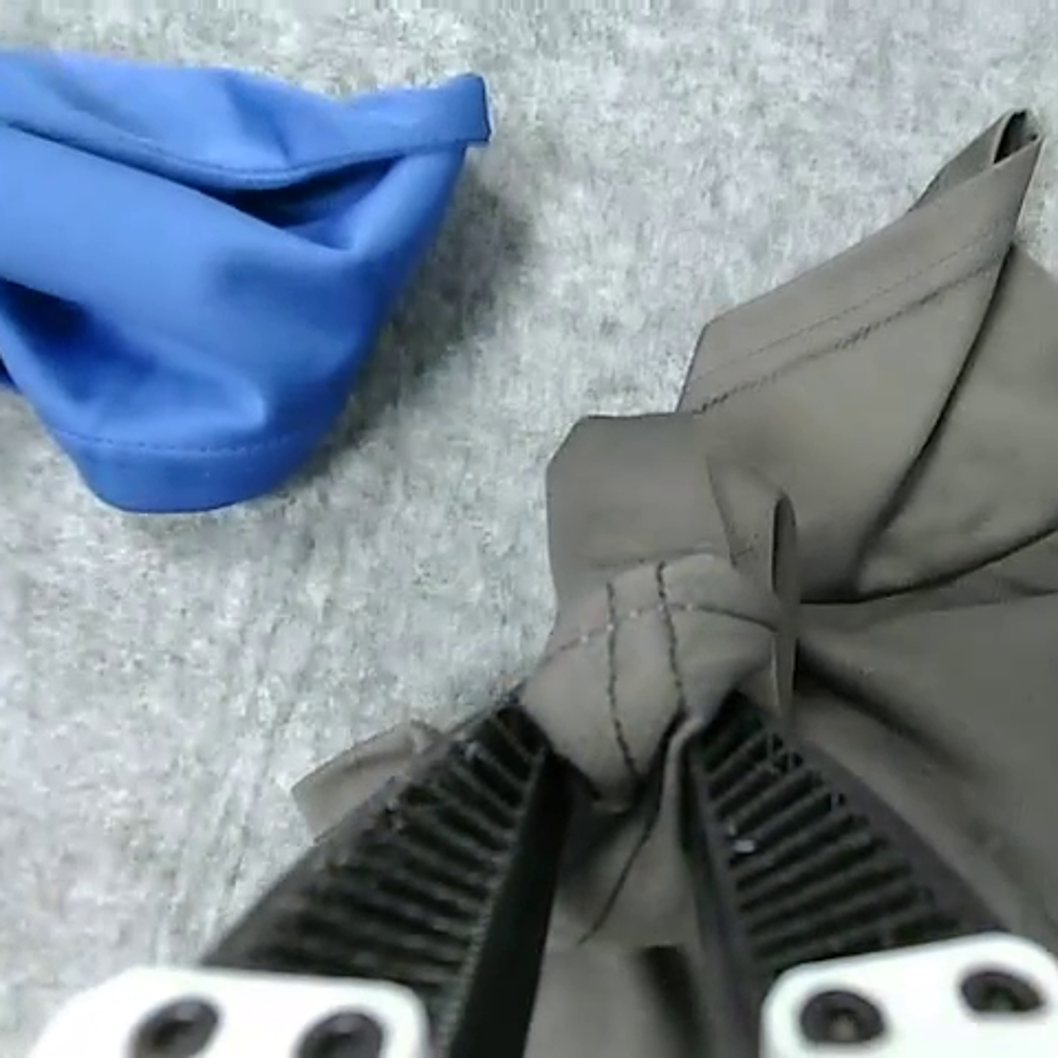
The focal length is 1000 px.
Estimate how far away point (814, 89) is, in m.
0.24
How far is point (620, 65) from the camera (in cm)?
23.8
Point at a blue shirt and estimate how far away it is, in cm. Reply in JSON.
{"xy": [199, 252], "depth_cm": 17.9}
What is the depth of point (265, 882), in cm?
21.2
